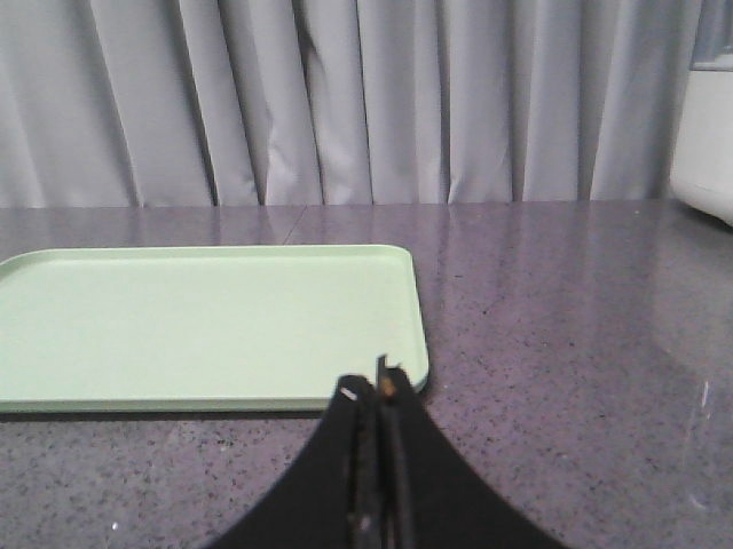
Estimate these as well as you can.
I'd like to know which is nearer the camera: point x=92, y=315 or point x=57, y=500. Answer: point x=57, y=500
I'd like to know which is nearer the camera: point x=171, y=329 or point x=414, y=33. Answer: point x=171, y=329
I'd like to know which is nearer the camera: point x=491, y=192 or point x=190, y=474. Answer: point x=190, y=474
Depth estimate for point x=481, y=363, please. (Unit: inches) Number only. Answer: 13.9
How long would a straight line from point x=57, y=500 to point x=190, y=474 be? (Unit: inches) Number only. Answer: 2.2
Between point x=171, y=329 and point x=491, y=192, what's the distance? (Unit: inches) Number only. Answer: 19.1
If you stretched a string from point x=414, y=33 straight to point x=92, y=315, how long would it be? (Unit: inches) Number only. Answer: 19.1
